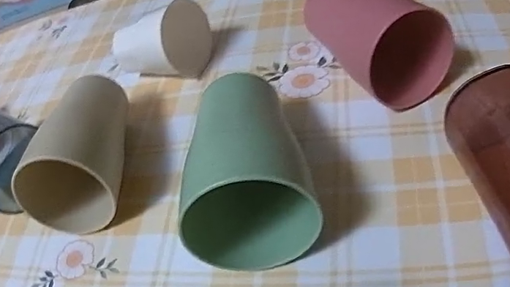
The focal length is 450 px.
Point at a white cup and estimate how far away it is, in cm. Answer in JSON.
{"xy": [170, 41], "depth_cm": 33.0}
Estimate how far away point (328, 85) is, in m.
0.327
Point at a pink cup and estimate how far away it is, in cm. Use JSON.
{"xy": [397, 61], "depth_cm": 31.1}
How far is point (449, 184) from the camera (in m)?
0.256
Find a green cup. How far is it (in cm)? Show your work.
Pixel: (251, 213)
Edges: (211, 83), (263, 269)
Size in the image = √((263 − 211)² + (269 − 83)²) = 193 px
Actual size ≈ 11.4 cm
Depth = focal length × actual size ÷ size in the image = 450 × 11.4 ÷ 193 = 26.6 cm
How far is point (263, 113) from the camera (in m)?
0.241
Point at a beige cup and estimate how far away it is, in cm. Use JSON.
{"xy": [68, 147], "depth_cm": 25.0}
